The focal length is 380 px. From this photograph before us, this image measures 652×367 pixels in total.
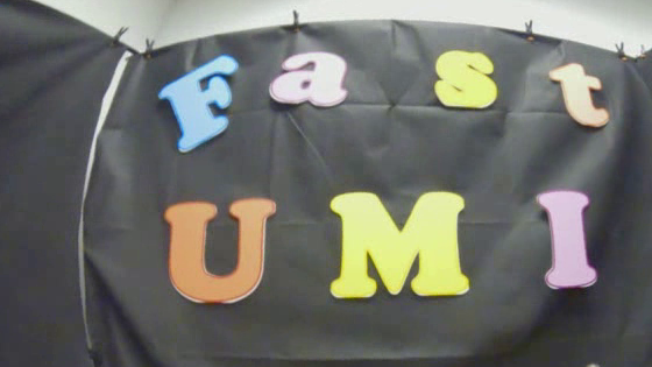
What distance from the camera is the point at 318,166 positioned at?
103.4 cm

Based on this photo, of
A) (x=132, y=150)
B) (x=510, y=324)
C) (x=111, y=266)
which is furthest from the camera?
(x=132, y=150)

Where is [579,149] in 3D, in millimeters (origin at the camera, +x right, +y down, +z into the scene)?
(756, -174, 972)

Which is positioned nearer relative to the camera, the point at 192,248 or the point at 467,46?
the point at 192,248

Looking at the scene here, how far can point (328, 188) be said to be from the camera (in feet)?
3.30

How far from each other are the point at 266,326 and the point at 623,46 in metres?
1.87

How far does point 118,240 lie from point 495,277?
1043mm

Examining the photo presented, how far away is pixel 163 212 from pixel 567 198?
1144 mm

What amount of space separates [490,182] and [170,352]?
39.98 inches

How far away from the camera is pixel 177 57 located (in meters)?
1.26

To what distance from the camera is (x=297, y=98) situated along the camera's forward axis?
1137 millimetres

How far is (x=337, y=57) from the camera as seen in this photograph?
119.4cm

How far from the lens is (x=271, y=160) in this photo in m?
1.05

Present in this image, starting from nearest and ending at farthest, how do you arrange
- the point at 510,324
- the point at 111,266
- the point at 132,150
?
the point at 510,324 → the point at 111,266 → the point at 132,150

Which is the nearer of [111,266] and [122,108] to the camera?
[111,266]

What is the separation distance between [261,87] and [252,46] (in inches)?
10.00

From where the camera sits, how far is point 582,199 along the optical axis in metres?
0.88

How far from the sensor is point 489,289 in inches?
32.60

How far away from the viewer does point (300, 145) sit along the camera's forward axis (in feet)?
3.49

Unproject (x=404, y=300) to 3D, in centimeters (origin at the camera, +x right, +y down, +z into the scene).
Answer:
(18.9, 32.1, 85.2)

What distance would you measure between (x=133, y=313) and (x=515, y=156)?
118.0 centimetres

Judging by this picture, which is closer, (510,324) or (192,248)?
(510,324)

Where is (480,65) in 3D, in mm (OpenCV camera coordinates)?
(484, -493, 1149)
